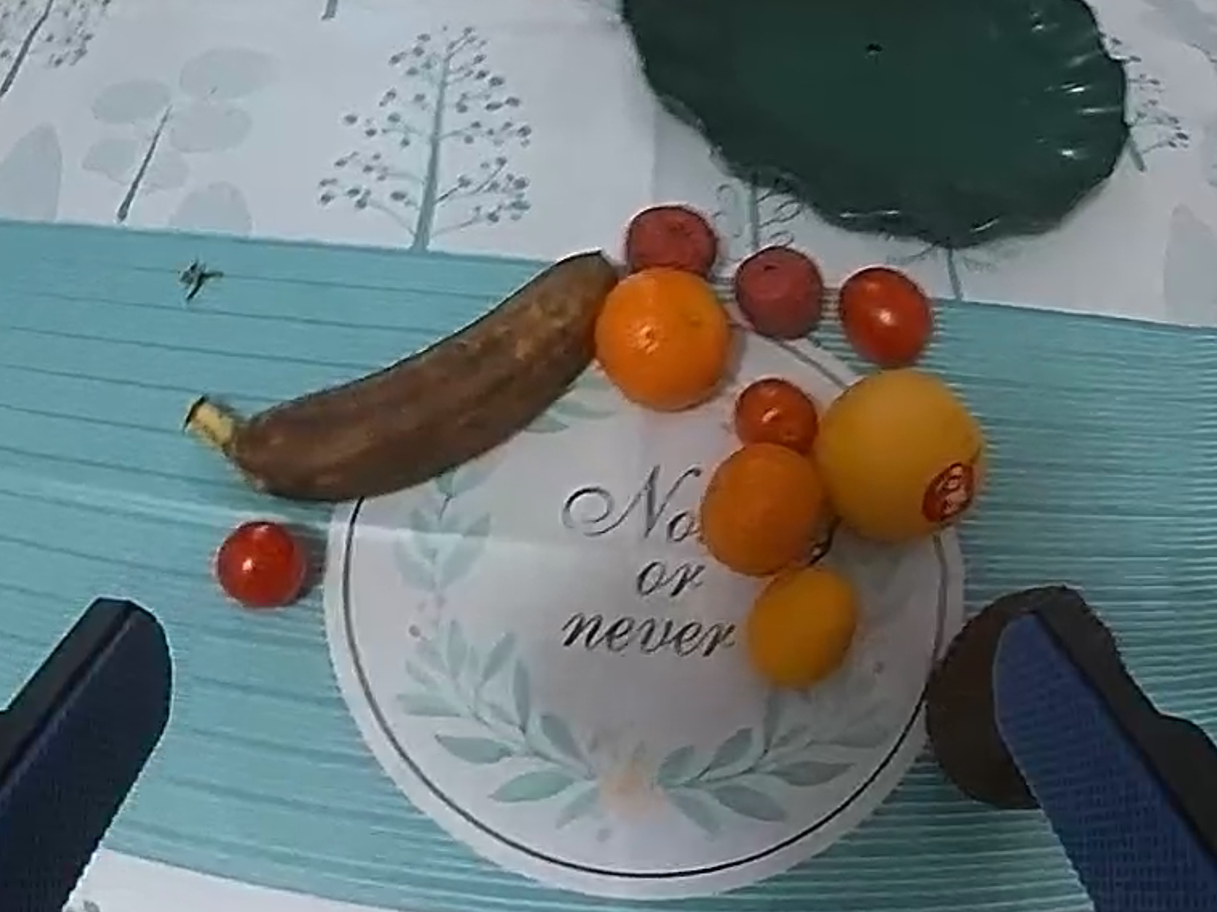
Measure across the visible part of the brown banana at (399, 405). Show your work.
Physical span ~ 12.2 cm
Endpoints: (238, 468), (594, 331)
Apparent span = sqrt((594 - 238)**2 + (468 - 331)**2) = 381 px
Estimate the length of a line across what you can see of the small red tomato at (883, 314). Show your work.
Physical span ~ 3.6 cm
Endpoints: (848, 279), (920, 351)
Apparent span = sqrt((920 - 848)**2 + (351 - 279)**2) = 102 px
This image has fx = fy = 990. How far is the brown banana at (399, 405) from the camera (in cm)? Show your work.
Distance = focal length * physical span / apparent span = 990 * 12.2 / 381 = 31.7 cm
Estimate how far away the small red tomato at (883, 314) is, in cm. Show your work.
Distance = focal length * physical span / apparent span = 990 * 3.6 / 102 = 34.9 cm
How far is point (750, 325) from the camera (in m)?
0.352
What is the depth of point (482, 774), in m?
0.267
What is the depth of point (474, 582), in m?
0.300
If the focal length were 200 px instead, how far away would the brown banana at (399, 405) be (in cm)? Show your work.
Distance = focal length * physical span / apparent span = 200 * 12.2 / 381 = 6.4 cm
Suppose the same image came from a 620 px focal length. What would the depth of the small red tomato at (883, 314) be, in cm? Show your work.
Distance = focal length * physical span / apparent span = 620 * 3.6 / 102 = 21.9 cm
